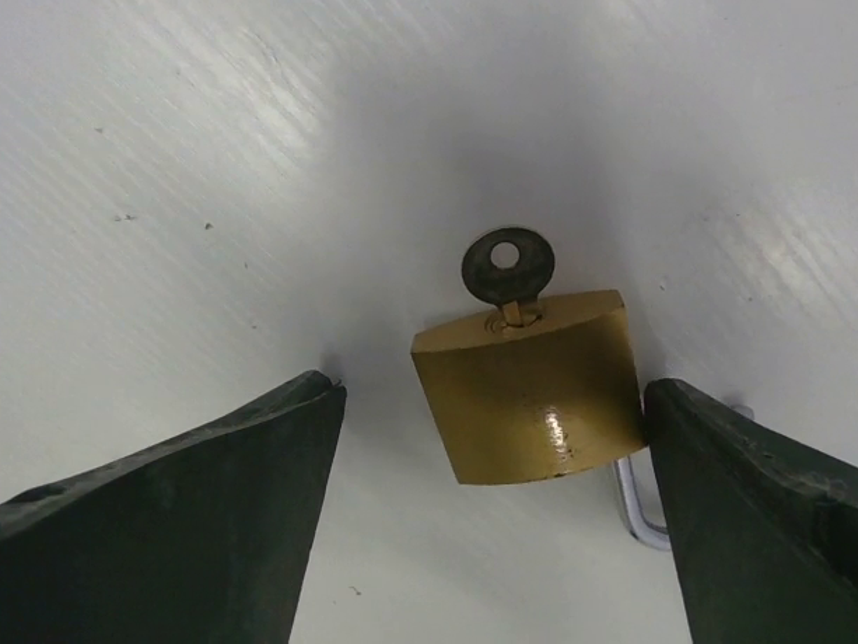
Q: will need to grip the small brass padlock, how wide is it
A: roughly 4.8 centimetres
